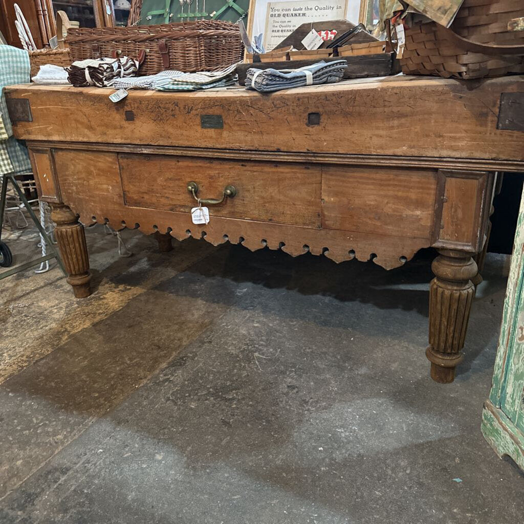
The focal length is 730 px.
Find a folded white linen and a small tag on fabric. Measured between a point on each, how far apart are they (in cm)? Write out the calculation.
Folded white linen: pixel (50, 75), depth ≈ 281.8 cm
Small tag on fabric: pixel (400, 40), depth ≈ 238.9 cm
Gap in the image plane ≈ 127.5 cm
Depth gap = 281.8 - 238.9 = 42.9 cm
Distance = √(gap in the image plane² + depth gap²) = √(127.5² + 42.9²) = 134.5 cm
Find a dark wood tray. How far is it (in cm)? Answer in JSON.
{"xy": [351, 70], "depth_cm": 234.5}
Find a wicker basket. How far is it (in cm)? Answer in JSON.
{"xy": [162, 45], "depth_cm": 266.3}
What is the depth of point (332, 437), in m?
2.192
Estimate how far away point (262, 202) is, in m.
2.435
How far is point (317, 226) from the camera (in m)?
2.381
